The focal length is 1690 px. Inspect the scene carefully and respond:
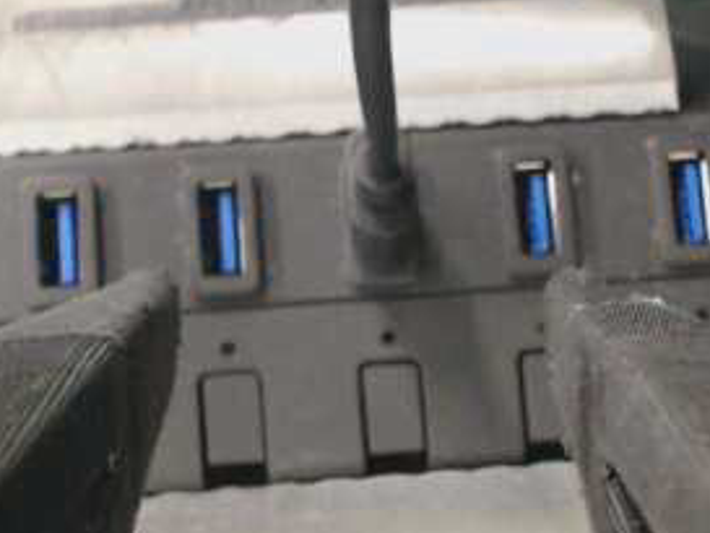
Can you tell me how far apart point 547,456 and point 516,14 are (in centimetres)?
6.0

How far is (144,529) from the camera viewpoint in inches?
8.39

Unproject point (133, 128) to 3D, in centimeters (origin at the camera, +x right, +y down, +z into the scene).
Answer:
(-2.9, -1.8, 22.5)

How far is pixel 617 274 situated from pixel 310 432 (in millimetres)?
45

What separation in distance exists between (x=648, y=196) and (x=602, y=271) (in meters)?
0.012

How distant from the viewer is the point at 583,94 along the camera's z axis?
8.93 inches

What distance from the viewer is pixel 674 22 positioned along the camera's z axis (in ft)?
0.900

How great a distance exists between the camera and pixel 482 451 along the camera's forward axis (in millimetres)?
216

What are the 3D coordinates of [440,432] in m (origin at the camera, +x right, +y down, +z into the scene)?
(0.011, 0.021, 0.216)

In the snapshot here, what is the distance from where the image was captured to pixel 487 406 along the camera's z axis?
21.7 cm

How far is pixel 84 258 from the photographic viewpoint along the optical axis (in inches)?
8.56

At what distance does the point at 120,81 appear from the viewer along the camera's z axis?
0.741 feet

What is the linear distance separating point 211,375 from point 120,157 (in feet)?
0.103

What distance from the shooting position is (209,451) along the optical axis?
215 millimetres

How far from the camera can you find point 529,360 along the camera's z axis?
0.217m

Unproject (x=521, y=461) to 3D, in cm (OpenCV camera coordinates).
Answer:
(2.1, 2.5, 21.6)

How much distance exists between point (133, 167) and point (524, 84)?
5.3 cm

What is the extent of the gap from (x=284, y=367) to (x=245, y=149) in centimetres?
3.0
